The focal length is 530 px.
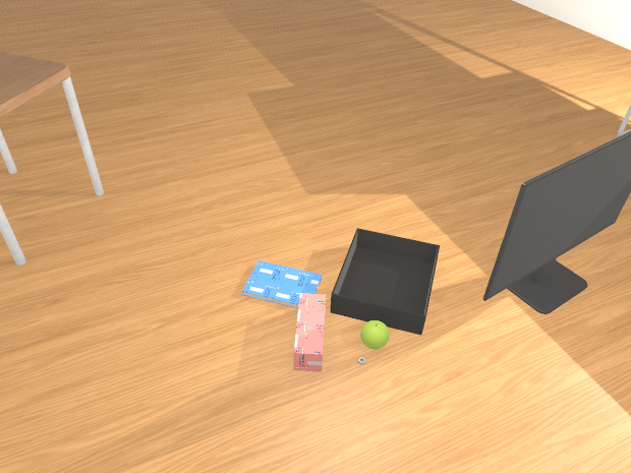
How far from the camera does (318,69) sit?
272.4 cm

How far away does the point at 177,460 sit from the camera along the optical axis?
3.721 feet

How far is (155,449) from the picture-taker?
1152 mm

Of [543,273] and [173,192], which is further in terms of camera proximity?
[173,192]

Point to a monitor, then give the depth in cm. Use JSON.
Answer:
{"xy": [563, 222], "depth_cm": 138.0}

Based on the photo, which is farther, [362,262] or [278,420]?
[362,262]

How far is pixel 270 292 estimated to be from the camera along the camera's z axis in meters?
1.496

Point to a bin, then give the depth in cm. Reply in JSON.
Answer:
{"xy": [386, 281], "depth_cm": 156.0}

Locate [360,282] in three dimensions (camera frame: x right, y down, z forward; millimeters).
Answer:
(134, 135, 1554)

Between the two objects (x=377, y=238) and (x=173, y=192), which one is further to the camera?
(x=173, y=192)

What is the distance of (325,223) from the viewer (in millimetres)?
1766

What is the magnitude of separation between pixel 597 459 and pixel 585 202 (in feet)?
2.076

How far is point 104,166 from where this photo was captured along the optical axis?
199.5 cm

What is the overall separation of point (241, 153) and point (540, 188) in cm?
122.6

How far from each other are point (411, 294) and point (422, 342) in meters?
0.170

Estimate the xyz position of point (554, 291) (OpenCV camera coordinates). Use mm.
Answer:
(695, 160, 1536)

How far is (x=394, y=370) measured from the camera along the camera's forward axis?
1.324 meters

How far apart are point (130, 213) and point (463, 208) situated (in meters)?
1.146

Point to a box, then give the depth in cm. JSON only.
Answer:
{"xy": [309, 333], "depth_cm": 131.7}

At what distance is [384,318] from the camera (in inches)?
55.73

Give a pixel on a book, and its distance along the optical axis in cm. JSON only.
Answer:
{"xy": [280, 284], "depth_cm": 152.2}
